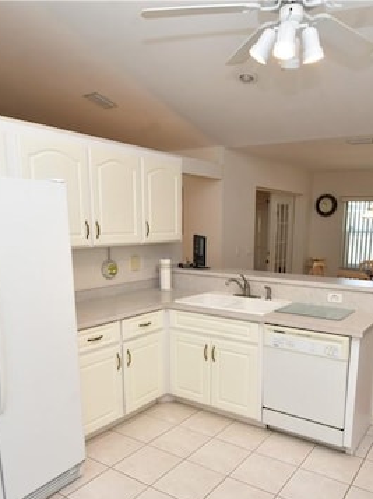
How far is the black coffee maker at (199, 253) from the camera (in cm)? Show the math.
Opposite edges: (199, 234), (199, 268)
Real size ≈ 32.6 cm
Size in the image = 268 - 234 = 34 px
Focal length ≈ 400 px
Distance from the camera = focal length * real size / size in the image = 400 * 32.6 / 34 = 383.5 cm
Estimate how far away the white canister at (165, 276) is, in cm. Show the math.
Opposite edges: (165, 258), (165, 291)
Real size ≈ 30.6 cm
Size in the image = 291 - 258 = 33 px
Distance from the camera = focal length * real size / size in the image = 400 * 30.6 / 33 = 370.9 cm
